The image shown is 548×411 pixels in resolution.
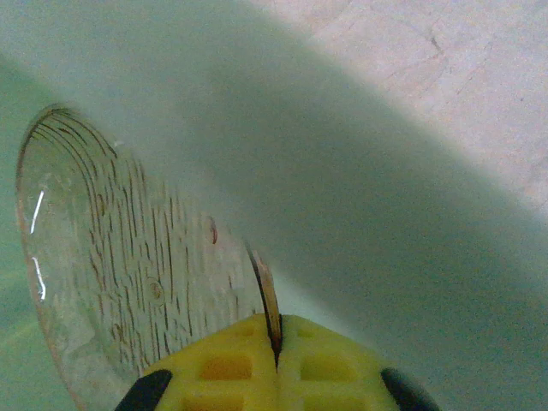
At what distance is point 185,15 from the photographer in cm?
21.3

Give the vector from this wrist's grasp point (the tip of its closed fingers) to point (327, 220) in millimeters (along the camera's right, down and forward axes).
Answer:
(35, -26, 122)

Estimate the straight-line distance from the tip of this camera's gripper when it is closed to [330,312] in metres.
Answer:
0.142

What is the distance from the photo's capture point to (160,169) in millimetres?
236

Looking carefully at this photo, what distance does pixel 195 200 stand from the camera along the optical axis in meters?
0.233

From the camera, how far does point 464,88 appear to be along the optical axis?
7.15 inches

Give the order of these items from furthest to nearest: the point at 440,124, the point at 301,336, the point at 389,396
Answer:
1. the point at 440,124
2. the point at 301,336
3. the point at 389,396

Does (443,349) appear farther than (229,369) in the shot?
Yes

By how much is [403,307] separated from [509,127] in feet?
0.395

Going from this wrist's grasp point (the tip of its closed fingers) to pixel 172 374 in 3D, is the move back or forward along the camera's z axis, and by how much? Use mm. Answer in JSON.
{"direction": "back", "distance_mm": 31}

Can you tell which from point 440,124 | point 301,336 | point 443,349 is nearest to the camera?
point 301,336

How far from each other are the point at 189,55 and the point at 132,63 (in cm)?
4.4

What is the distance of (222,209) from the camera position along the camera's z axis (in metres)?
0.229

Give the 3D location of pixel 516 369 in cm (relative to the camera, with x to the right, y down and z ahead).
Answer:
(15.0, 9.9, 20.2)

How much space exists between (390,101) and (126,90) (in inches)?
6.92

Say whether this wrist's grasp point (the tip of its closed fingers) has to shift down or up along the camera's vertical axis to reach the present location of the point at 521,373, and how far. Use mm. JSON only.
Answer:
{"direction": "down", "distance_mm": 66}

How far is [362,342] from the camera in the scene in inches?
8.80

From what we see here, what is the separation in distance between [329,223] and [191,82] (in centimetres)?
12.9

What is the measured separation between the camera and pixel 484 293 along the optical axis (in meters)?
0.199

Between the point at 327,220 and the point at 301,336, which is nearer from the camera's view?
the point at 301,336

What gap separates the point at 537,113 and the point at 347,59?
4.10 inches

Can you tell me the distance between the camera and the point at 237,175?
223mm

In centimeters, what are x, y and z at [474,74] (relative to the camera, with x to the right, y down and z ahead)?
(11.0, -7.1, 17.9)

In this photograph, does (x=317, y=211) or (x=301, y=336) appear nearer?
(x=301, y=336)

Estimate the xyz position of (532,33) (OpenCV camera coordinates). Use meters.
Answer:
(0.133, -0.088, 0.170)

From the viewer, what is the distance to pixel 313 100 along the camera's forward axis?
20.3 cm

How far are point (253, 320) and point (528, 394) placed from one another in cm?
21.7
